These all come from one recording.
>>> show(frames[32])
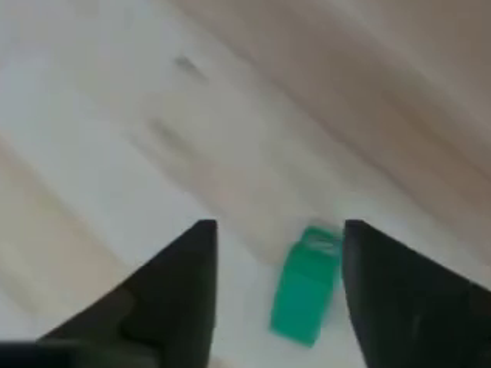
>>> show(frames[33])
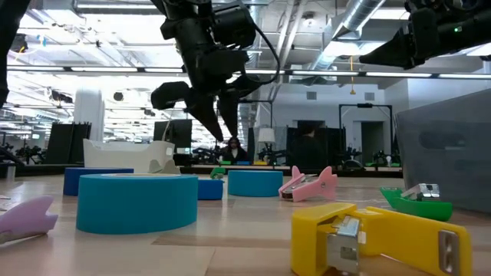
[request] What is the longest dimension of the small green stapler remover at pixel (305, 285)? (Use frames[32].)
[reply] About 4.1cm.
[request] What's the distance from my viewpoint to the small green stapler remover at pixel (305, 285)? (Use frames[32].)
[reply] About 16.5cm.
